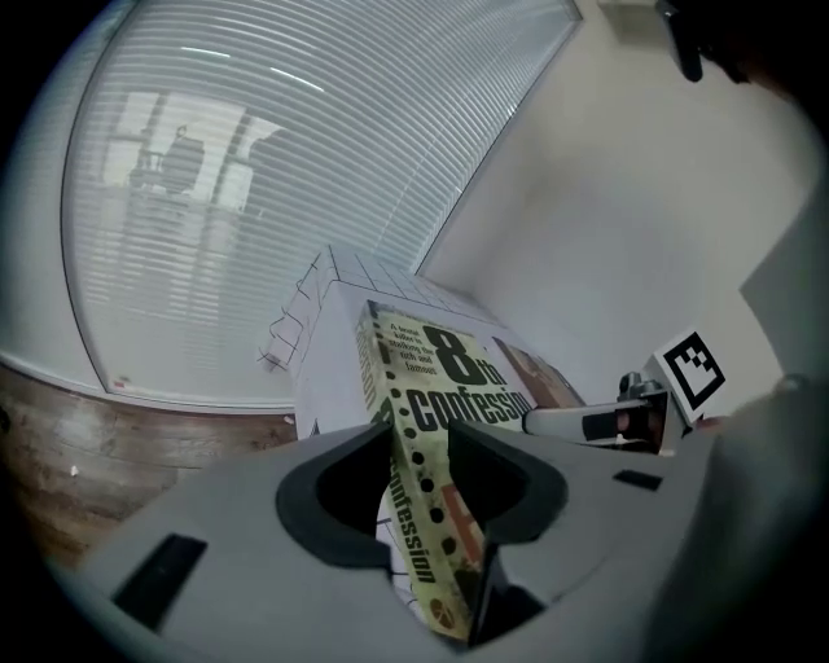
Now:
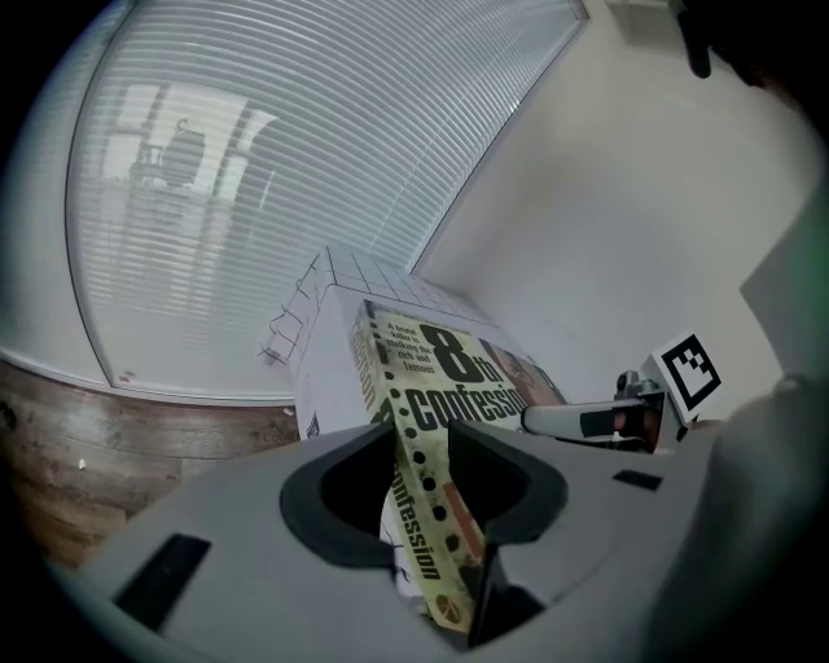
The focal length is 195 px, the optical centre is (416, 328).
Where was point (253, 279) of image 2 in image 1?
[252, 280]
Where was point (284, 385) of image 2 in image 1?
[284, 391]
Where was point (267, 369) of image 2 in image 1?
[266, 375]
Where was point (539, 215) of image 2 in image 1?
[542, 214]
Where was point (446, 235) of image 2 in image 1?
[450, 235]
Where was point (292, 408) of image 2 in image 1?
[292, 416]
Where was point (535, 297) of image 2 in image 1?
[542, 296]
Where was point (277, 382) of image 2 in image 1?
[278, 390]
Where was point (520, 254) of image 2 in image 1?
[524, 254]
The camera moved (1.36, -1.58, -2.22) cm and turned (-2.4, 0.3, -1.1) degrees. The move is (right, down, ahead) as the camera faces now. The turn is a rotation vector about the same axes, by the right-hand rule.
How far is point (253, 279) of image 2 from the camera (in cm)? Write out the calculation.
In image 1: (252, 280)
Lens distortion: too large to triangulate
Depth: about 41.5 cm
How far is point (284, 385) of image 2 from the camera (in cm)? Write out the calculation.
In image 1: (284, 391)
Lens distortion: too large to triangulate
Depth: about 66.2 cm
